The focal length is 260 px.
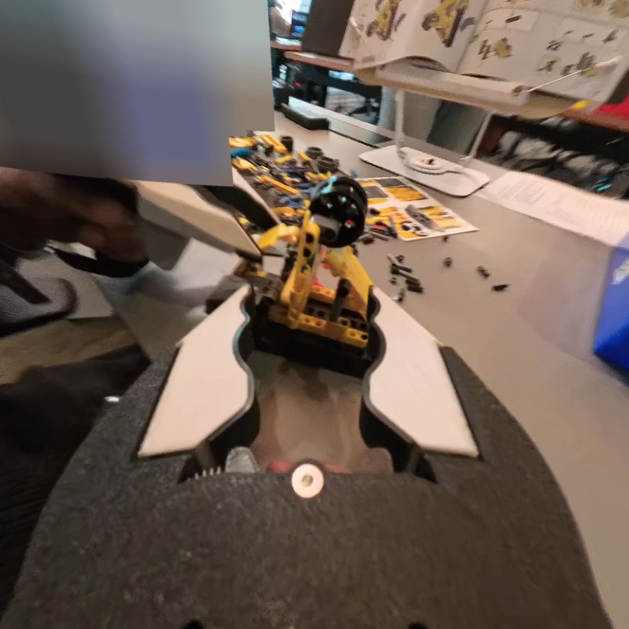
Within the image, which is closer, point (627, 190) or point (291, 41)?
point (627, 190)

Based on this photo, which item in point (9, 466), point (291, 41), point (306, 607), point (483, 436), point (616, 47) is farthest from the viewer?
point (291, 41)

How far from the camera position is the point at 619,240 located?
39.0cm

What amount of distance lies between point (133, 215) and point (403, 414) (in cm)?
18.0

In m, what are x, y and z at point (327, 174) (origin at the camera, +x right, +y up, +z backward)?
(0.022, 0.241, -0.455)

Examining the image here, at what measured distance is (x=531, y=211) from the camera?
0.432 meters

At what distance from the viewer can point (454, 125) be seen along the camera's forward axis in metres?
1.484

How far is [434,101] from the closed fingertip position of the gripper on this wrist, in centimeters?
179.2

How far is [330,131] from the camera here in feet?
2.196

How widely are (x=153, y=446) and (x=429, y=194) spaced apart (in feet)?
1.660

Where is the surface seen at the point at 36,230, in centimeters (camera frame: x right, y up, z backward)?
(-18.8, 5.7, -17.8)

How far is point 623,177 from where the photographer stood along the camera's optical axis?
9.178 ft

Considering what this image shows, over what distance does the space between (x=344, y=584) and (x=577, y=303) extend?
14.49 inches

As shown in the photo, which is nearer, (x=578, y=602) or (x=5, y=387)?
(x=578, y=602)

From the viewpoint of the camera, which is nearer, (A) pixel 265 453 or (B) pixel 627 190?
(A) pixel 265 453

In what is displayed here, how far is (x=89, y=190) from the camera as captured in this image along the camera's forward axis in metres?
0.147

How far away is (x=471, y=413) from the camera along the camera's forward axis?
0.229 feet

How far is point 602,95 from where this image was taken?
1.039 feet

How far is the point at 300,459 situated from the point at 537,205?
55.7cm

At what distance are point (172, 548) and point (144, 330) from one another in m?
0.198

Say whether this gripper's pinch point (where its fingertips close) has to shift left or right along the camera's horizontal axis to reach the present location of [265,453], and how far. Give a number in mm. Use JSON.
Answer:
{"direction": "left", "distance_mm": 29}

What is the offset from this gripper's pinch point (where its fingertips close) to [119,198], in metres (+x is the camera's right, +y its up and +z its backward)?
(-0.100, 0.045, 0.018)

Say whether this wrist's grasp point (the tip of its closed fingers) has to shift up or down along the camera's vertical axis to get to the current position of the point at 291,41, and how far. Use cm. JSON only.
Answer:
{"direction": "up", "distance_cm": 228.8}

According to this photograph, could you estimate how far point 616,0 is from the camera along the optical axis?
11.39 inches

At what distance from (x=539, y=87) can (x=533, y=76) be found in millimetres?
16

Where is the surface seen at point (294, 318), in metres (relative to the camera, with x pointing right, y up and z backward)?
(-0.012, -0.002, -0.157)

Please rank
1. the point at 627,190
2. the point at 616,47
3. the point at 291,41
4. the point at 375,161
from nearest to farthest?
the point at 616,47 < the point at 375,161 < the point at 627,190 < the point at 291,41
